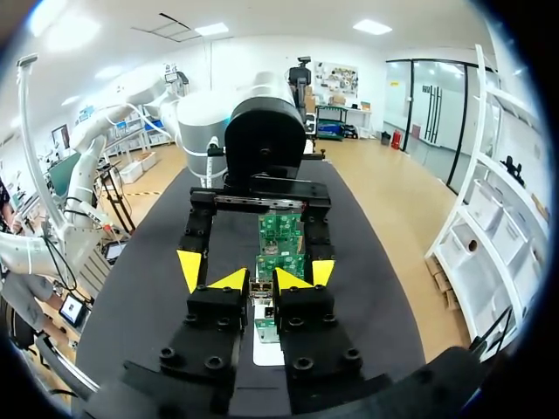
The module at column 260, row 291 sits 4.4 in from the camera.
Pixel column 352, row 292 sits 11.6 in from the camera.
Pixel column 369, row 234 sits 16.4 in from the camera.
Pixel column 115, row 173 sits 99.8 in from the camera.
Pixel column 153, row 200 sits 78.3 in from the camera.
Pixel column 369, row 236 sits 16.2 in from the camera.
